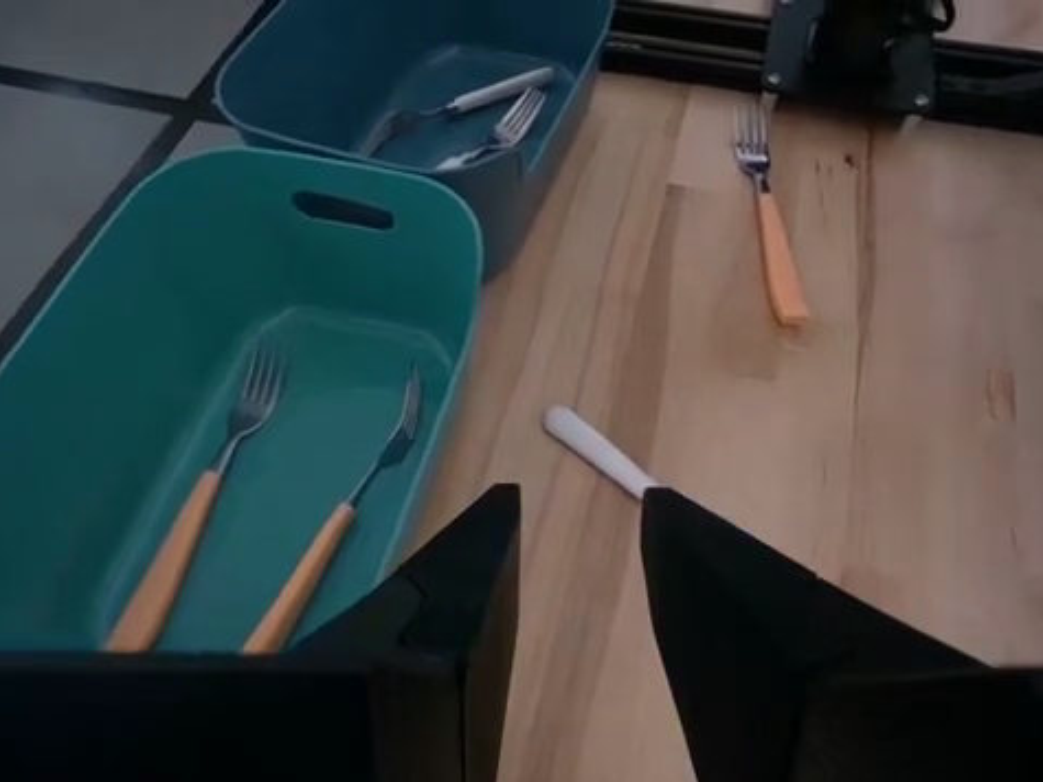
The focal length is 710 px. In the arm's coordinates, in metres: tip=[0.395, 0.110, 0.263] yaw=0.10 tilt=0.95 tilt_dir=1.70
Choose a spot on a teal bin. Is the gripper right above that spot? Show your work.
Teal bin: pixel (293, 253)
Going straight down, the gripper lands at: (579, 767)
Offset right in the picture: about -0.160 m
Offset up in the picture: about 0.267 m
Picture right, in the arm's axes = (cos(yaw), sin(yaw)) = (cos(0.10), sin(0.10)) = (0.995, 0.100)
Picture up, in the arm's axes = (-sin(yaw), cos(yaw)) = (-0.100, 0.995)
Move = offset right * picture right + offset up * picture up = -0.160 * (0.995, 0.100) + 0.267 * (-0.100, 0.995) = (-0.186, 0.250) m
Target = tip + move = (0.395, 0.110) + (-0.186, 0.250) = (0.209, 0.360) m
Length of the move = sqrt((-0.186)^2 + 0.250^2) = 0.312 m
Lined up (within 0.02 m)? 0.312 >= 0.02, so no
